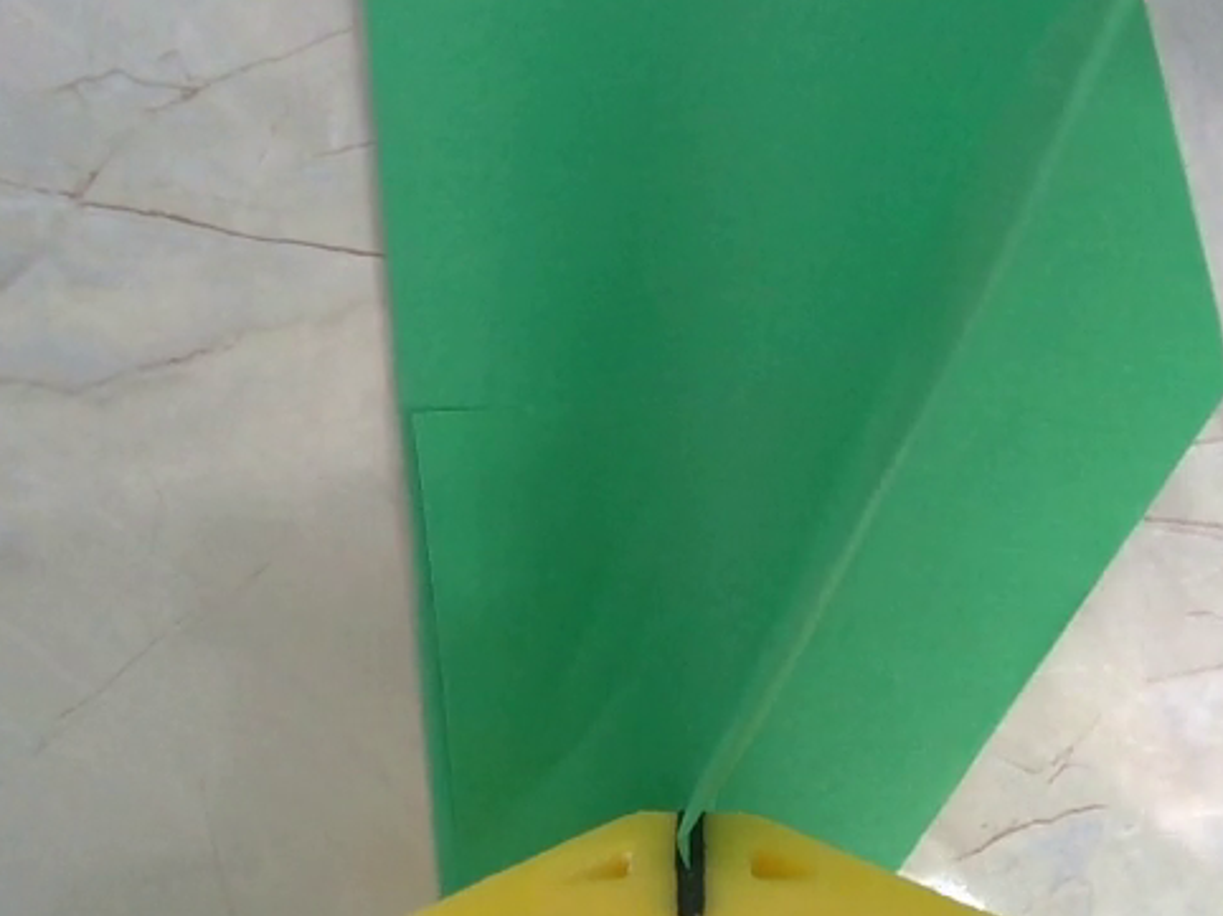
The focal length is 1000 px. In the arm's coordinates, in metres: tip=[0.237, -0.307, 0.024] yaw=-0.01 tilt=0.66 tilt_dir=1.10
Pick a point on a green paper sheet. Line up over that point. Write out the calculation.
Green paper sheet: at (808, 351)
Spot straight below the gripper: (666, 852)
Gap right in the picture ≈ 0.016 m
Gap up in the picture ≈ 0.052 m
Picture right, in the arm's axes = (cos(yaw), sin(yaw)) = (cos(-0.01), sin(-0.01)) = (1.000, -0.010)
Picture up, in the arm's axes = (-sin(yaw), cos(yaw)) = (0.010, 1.000)
Move = gap right · picture right + gap up · picture up = 0.016 · (1.000, -0.010) + 0.052 · (0.010, 1.000) = (0.017, 0.052) m
Target = tip + move = (0.237, -0.307) + (0.017, 0.052) = (0.254, -0.255) m
Distance to move = √(0.017² + 0.052²) = 0.055 m
Lined up already (within 0.02 m)? 0.055 ≥ 0.02, so no
